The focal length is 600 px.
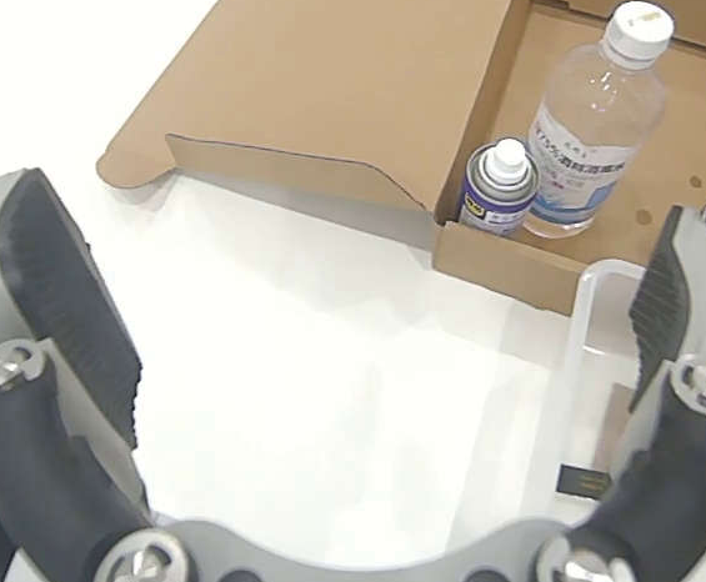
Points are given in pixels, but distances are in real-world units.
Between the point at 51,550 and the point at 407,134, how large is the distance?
358 millimetres

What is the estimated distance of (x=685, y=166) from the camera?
451mm

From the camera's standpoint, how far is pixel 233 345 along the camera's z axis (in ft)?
1.34

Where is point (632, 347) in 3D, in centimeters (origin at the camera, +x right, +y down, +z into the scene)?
(18.1, 3.7, 39.5)

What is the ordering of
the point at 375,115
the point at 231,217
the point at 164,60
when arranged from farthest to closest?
the point at 164,60, the point at 231,217, the point at 375,115

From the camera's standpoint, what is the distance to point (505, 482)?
1.235 feet

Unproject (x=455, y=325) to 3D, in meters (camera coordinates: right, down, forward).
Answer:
(0.069, 0.022, 0.411)

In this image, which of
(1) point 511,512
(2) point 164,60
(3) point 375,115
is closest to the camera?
(1) point 511,512

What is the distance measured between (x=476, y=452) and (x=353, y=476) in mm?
76

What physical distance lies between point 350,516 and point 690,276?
0.30 m

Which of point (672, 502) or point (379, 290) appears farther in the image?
point (379, 290)

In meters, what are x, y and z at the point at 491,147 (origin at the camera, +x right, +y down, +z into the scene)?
(0.079, -0.080, 0.330)

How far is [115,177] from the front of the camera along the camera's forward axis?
0.42 meters

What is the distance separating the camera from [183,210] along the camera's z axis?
44.6 centimetres

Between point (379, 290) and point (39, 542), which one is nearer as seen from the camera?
point (39, 542)

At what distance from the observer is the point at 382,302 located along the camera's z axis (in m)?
0.42

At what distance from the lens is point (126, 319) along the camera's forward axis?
41.5cm

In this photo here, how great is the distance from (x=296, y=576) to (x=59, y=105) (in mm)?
515

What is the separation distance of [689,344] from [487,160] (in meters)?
0.25

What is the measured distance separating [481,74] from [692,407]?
0.37m

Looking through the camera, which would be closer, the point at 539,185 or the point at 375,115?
the point at 539,185

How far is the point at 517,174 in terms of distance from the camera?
33.0 centimetres

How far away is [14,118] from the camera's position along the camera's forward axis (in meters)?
0.48
